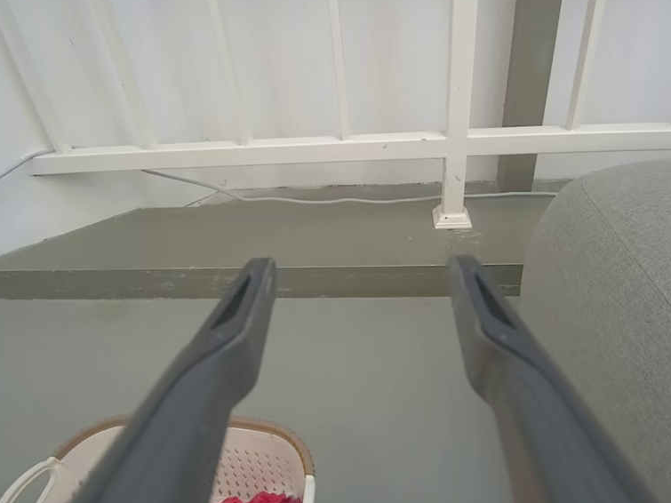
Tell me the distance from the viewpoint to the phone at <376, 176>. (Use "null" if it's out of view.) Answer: null
Locate the basket and estimate the distance from the camera (cm). (Use "null" if it's out of view.) Answer: <262, 459>, 49.1 centimetres
